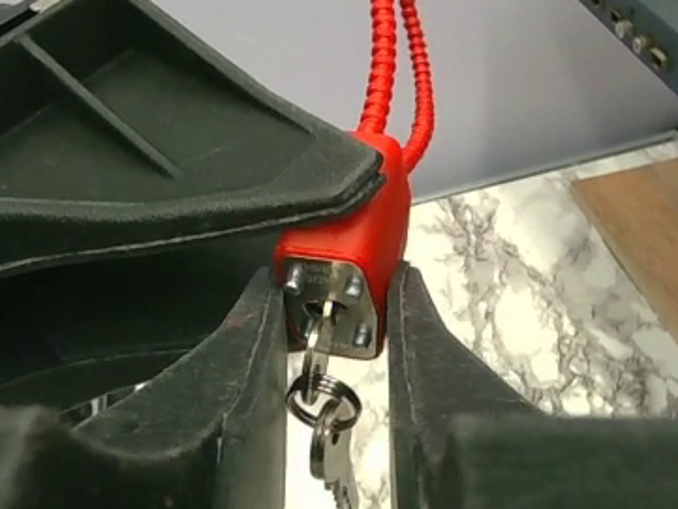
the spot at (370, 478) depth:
4.4 centimetres
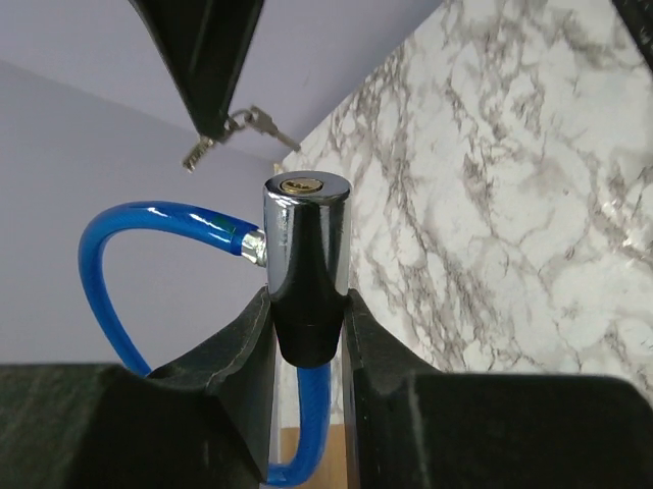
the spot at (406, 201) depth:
62.6 centimetres
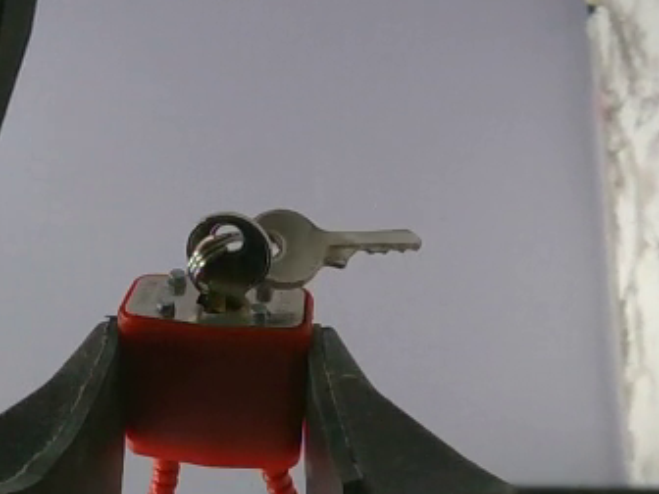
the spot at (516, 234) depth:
80.5 centimetres
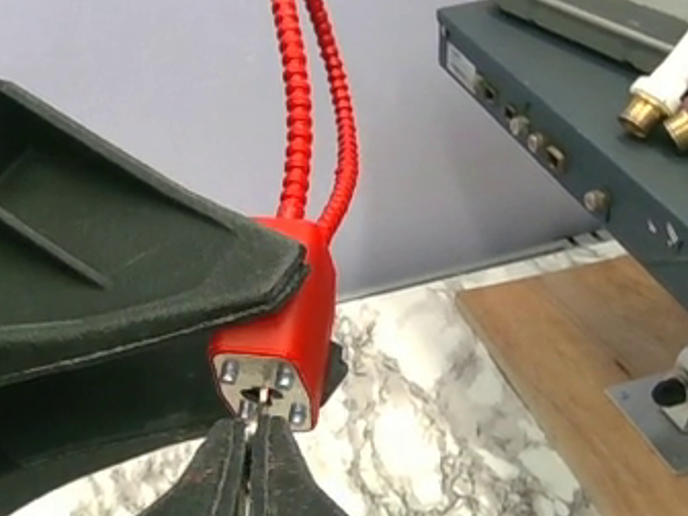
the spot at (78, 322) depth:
14.0 centimetres
